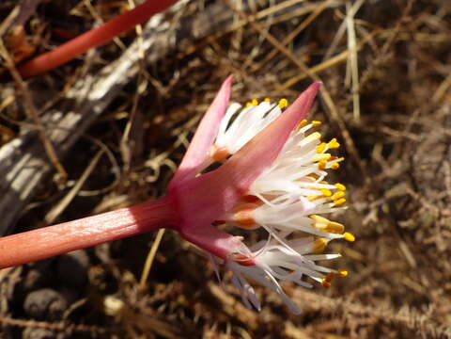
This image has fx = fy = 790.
- the flower head near 263,192 len (cm): 3.7
- the cluster of white stamens near 284,204 size along longest axis (cm): 3.3
